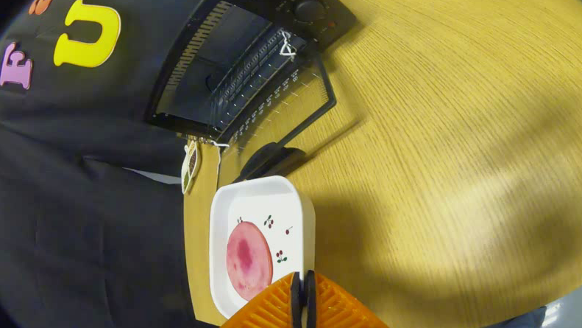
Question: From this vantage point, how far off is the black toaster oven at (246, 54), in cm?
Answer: 44.6 cm.

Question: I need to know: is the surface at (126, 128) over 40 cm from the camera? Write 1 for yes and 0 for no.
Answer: 1

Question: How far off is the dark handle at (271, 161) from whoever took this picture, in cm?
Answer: 28.0 cm.

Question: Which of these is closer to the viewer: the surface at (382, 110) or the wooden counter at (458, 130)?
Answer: The wooden counter at (458, 130).

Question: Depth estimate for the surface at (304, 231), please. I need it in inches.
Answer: 5.6 in.

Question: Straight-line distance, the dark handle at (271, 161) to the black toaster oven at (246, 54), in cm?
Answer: 31.2 cm.

